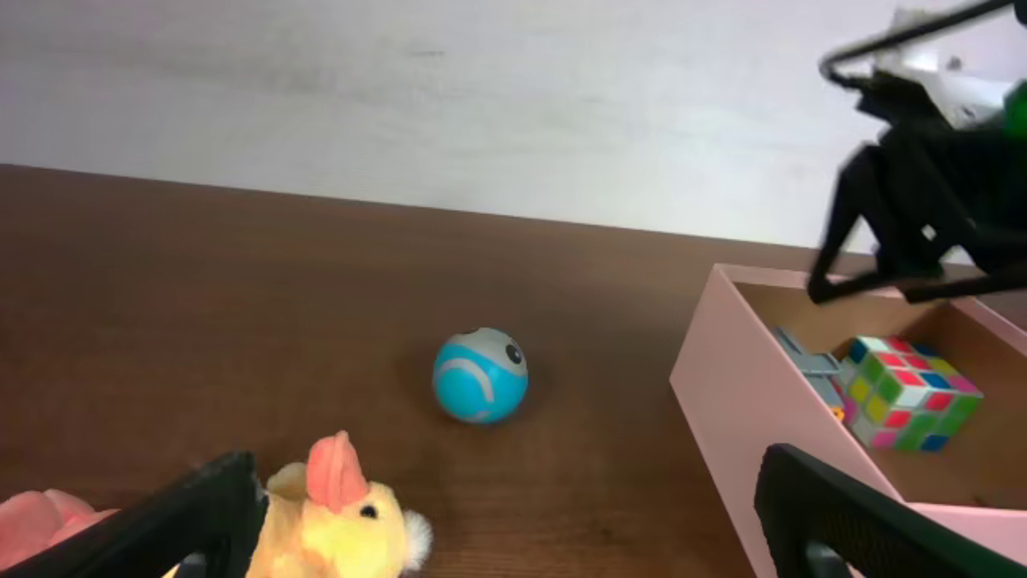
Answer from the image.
Question: Which side of the multicoloured cube at pixel (910, 398), left or right in the camera view, faces away from the blue-striped ball?
Answer: right

Question: If this photo were printed on clear film and viewed from the back, would the multicoloured cube at pixel (910, 398) be on the left or right of the blue-striped ball?
Answer: left

